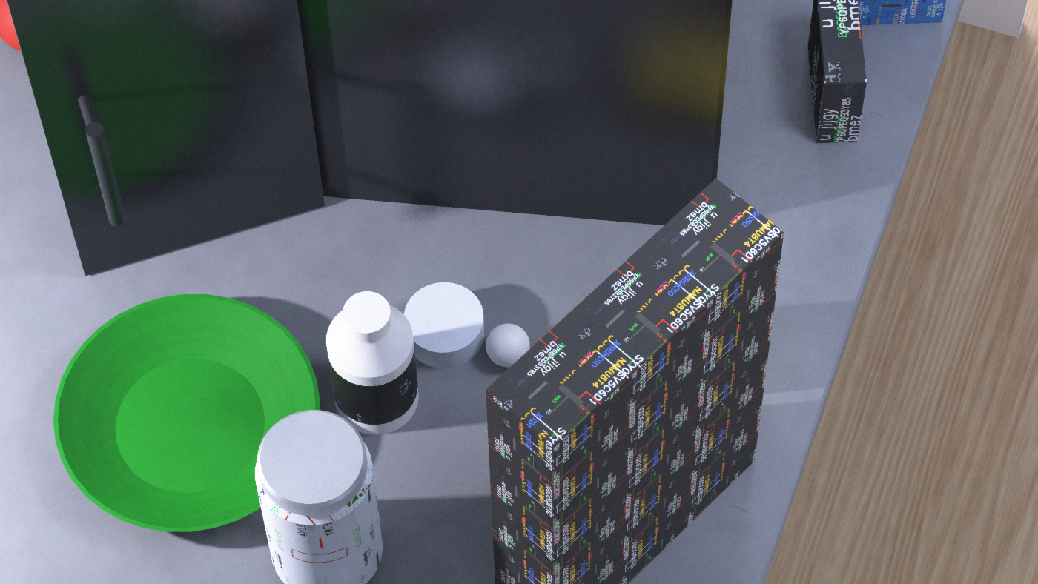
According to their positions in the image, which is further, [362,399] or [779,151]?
[779,151]

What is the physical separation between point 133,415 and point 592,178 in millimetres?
343

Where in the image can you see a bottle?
(372, 365)

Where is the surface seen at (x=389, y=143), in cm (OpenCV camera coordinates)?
(-8.6, -9.9, 200.7)

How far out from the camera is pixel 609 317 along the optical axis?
5.535ft

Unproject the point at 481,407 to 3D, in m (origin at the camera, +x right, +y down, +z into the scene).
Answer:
(-0.025, 0.077, 1.998)

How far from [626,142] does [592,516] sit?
0.301 m

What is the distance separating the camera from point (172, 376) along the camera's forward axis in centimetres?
200.7

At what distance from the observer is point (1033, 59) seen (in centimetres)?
303.2

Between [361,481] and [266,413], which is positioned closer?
[361,481]

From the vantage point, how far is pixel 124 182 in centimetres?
196.4

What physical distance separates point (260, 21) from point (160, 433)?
29.9cm

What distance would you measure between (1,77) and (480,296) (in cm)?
38.3

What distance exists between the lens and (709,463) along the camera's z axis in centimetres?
190.0

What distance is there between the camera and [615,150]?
1.985 m

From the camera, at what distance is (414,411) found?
199.7 cm

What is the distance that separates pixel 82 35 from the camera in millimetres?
1812

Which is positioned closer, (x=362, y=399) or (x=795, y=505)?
(x=362, y=399)

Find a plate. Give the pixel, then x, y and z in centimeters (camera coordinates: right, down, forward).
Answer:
(179,409), at (-22.5, 7.8, 199.5)
